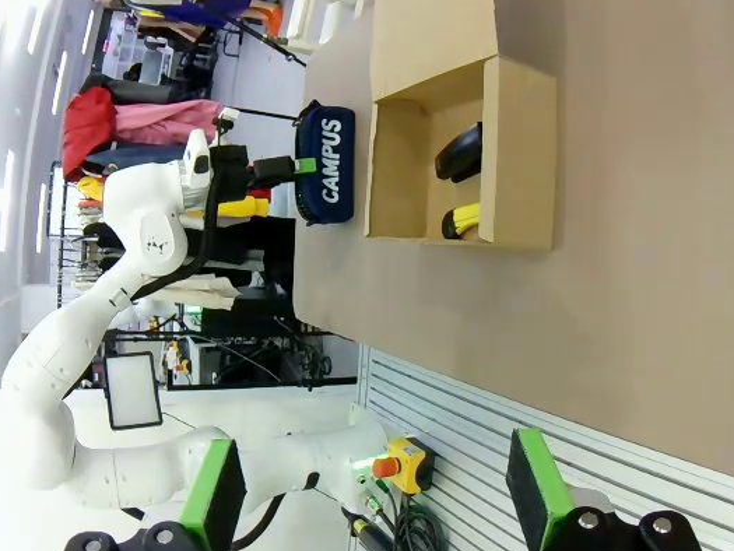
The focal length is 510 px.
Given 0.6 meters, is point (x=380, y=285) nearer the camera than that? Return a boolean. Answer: false
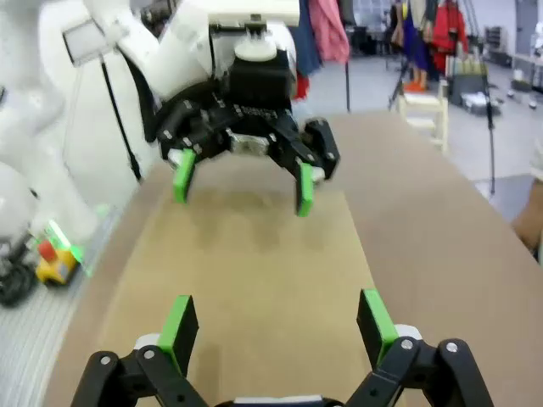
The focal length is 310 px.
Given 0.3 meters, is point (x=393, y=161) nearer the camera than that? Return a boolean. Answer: false
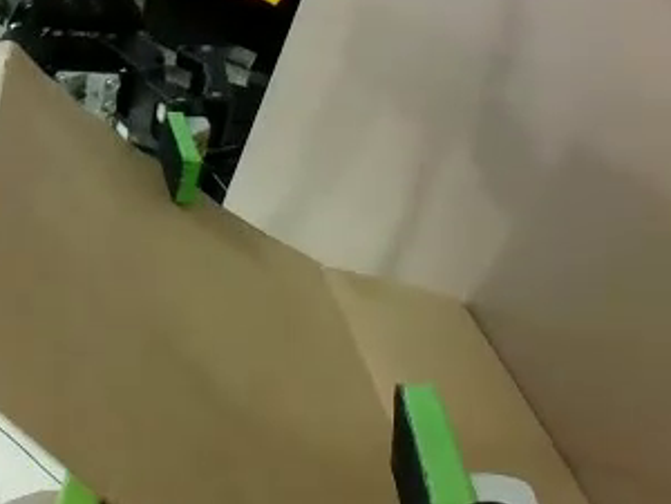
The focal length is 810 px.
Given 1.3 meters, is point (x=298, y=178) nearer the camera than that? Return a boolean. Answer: true
